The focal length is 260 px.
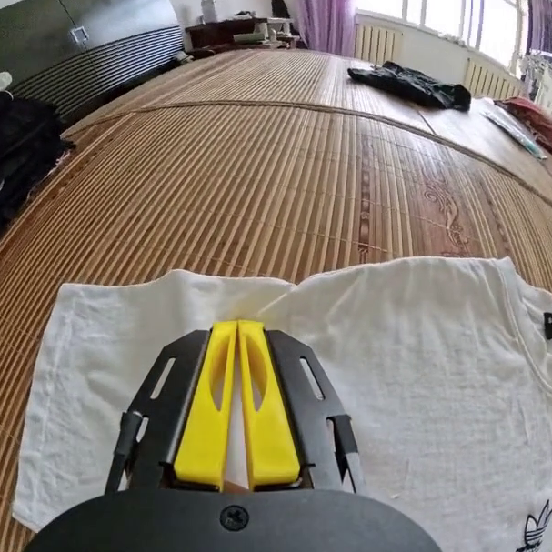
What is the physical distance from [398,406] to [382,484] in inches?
2.57

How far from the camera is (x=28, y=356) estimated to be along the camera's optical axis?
191mm

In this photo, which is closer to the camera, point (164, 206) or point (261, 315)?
point (261, 315)

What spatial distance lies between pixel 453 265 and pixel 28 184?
2.470 ft

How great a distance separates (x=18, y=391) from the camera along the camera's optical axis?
16.5cm

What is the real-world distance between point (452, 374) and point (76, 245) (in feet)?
1.55

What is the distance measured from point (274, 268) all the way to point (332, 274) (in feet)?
0.19

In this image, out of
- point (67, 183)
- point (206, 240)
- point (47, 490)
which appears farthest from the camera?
point (67, 183)

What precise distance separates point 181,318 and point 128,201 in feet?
0.76

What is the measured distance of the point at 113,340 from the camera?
205 millimetres

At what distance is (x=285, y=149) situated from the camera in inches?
16.12

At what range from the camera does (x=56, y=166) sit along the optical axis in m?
0.45

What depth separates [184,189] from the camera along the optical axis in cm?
34.4

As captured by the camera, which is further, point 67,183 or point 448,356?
point 67,183

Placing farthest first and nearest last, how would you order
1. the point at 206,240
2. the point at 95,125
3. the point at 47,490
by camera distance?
the point at 95,125 > the point at 206,240 > the point at 47,490

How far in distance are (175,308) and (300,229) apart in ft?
0.54

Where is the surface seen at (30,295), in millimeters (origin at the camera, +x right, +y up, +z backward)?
(-322, -10, -241)

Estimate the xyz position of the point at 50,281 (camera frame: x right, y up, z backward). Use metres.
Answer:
(-0.289, 0.006, -0.253)

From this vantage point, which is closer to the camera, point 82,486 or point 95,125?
point 82,486

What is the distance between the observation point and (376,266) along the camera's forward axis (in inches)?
10.19

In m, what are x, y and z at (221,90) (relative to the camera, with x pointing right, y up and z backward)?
(-0.131, 0.544, -0.646)

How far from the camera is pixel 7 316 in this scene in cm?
22.0

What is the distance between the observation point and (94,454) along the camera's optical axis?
0.463 feet
